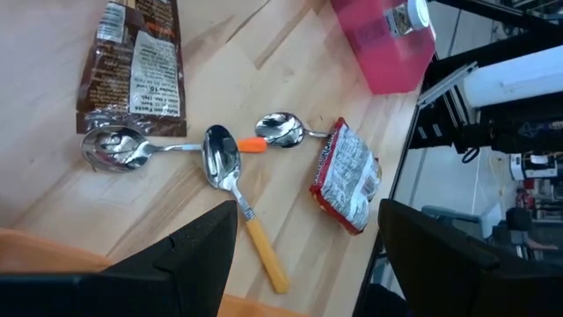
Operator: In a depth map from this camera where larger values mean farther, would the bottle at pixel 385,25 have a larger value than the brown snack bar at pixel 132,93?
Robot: yes
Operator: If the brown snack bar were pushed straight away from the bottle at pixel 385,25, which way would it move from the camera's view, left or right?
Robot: left
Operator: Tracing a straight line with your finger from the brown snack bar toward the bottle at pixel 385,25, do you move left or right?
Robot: right
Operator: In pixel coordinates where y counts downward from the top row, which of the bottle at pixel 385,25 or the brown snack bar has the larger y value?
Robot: the brown snack bar
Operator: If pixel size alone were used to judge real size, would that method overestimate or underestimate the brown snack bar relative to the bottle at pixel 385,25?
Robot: overestimate
